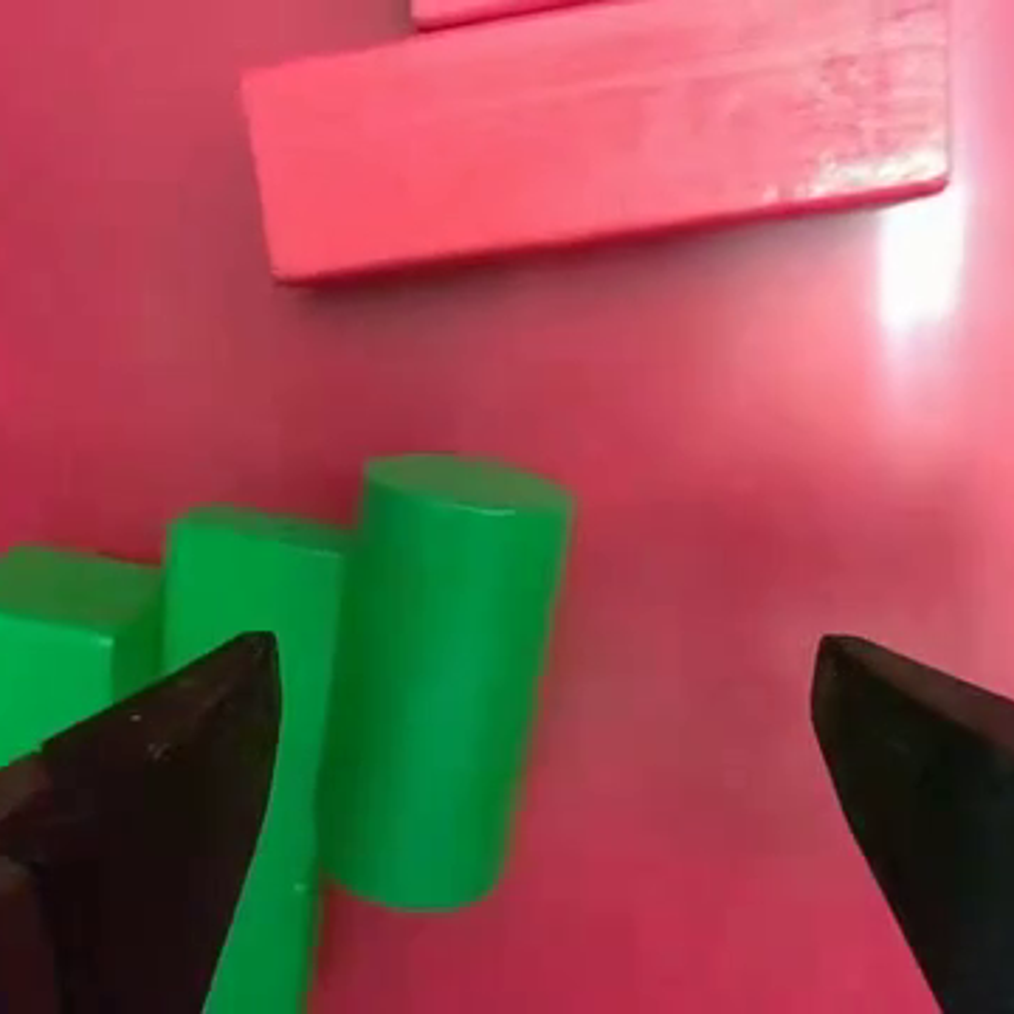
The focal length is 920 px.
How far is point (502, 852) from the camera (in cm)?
13.4
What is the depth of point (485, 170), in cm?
12.4
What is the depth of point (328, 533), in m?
0.142
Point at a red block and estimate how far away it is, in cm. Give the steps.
Pixel: (606, 122)
Opposite edges: (257, 168), (946, 76)
Span in pixels = sqrt((946 - 257)**2 + (168 - 76)**2) = 695 px
True span ~ 9.0 cm
Depth = focal length * true span / span in pixels = 920 * 9.0 / 695 = 11.9 cm
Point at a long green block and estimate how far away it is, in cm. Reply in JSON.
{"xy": [454, 564], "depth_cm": 11.4}
